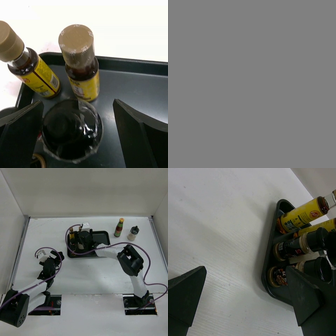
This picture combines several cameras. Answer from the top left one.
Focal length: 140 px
How far must you still advance to be level with the black plastic tray at pixel column 151, row 66?
A. 9.4cm B. 18.2cm
A
Does the black plastic tray at pixel column 151, row 66 appear on the left or right relative to the tool tip?
A. left B. right
B
